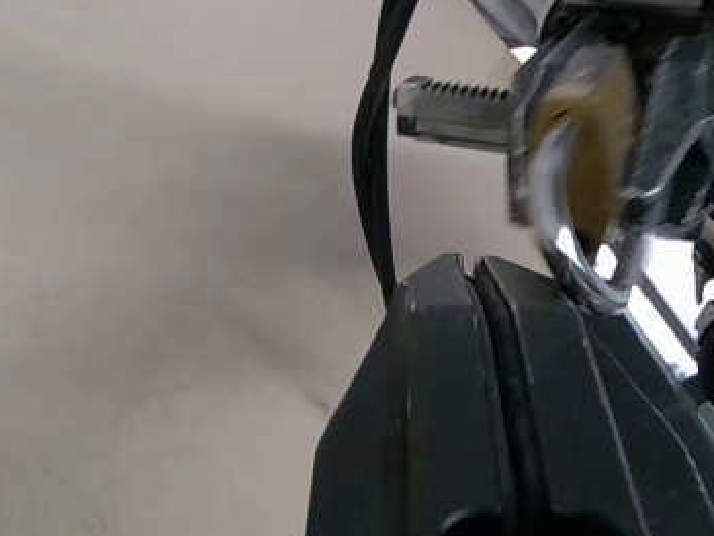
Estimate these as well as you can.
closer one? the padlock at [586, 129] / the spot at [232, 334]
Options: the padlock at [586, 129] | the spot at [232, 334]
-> the padlock at [586, 129]
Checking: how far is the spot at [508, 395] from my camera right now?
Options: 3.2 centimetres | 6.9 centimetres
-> 6.9 centimetres
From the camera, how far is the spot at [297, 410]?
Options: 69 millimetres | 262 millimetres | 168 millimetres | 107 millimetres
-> 262 millimetres
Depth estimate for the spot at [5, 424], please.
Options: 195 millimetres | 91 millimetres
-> 195 millimetres
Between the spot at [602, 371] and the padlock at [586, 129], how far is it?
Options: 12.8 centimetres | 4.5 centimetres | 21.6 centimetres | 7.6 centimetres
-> 4.5 centimetres
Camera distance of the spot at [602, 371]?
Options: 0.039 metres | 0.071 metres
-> 0.071 metres
